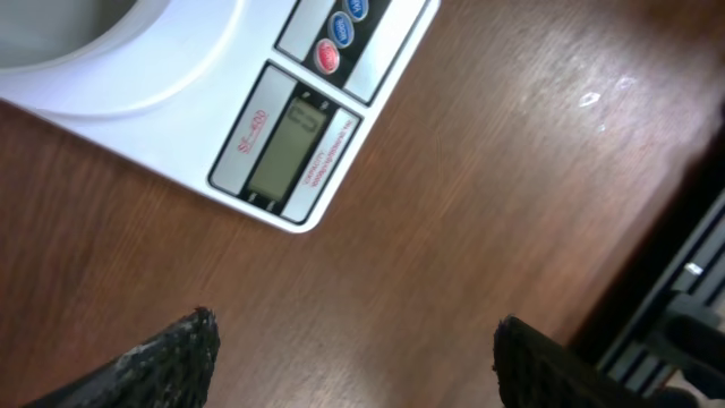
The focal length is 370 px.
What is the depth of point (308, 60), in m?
0.180
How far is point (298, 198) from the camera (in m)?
0.197
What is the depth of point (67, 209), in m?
0.195
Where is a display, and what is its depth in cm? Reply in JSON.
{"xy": [298, 130], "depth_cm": 18.8}
